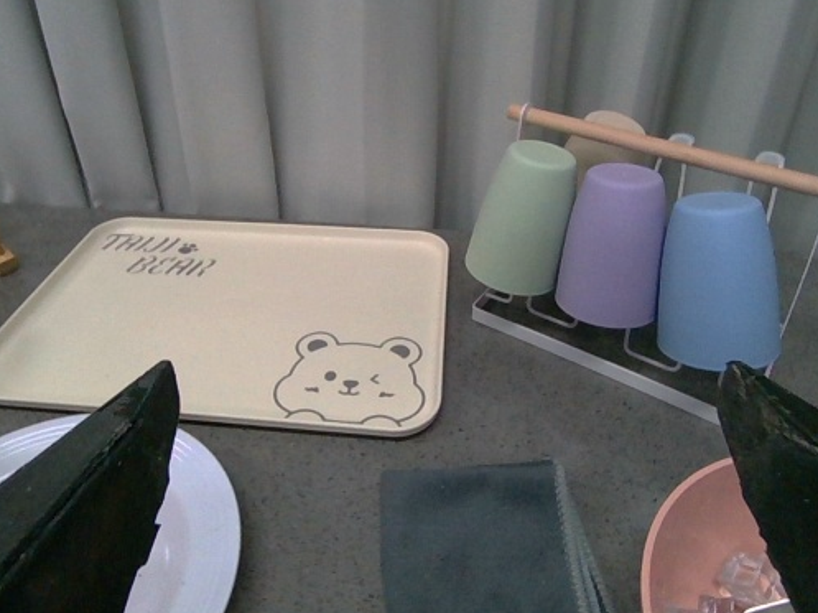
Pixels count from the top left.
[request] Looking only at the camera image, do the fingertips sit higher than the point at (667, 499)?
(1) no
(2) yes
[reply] (2)
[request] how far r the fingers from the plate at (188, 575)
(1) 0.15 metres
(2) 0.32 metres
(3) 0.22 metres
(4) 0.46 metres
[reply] (2)
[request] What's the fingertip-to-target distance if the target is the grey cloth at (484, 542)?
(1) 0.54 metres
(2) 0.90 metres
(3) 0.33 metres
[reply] (3)
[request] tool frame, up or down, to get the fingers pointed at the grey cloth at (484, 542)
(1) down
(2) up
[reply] (1)
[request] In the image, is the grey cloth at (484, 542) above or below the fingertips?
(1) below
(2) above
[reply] (1)
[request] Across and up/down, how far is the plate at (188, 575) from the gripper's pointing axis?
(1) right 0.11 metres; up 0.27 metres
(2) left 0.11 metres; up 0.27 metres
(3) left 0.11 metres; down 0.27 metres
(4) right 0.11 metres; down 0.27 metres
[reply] (3)
